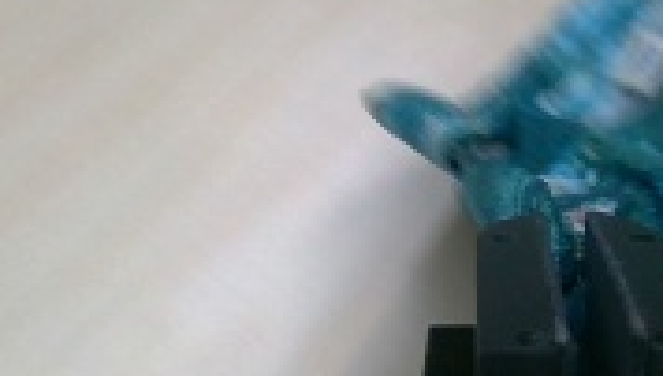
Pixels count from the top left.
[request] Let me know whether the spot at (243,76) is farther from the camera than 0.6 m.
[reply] Nope
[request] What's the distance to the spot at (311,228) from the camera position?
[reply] 0.226 m
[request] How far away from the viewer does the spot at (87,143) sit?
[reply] 0.253 m
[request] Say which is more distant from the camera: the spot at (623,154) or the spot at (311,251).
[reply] The spot at (311,251)
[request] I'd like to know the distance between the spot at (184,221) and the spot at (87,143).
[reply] 0.042 m
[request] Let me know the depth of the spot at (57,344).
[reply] 0.220 m
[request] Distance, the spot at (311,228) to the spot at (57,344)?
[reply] 0.069 m
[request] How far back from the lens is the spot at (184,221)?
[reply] 0.234 m
